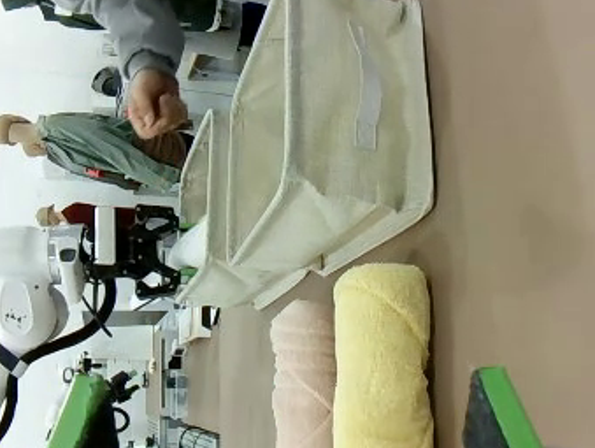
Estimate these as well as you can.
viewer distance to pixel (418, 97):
53.6 cm
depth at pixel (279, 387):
66.2 cm
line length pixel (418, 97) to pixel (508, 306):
20.7 cm
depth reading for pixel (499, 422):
11.0 cm
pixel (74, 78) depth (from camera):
579.0 cm
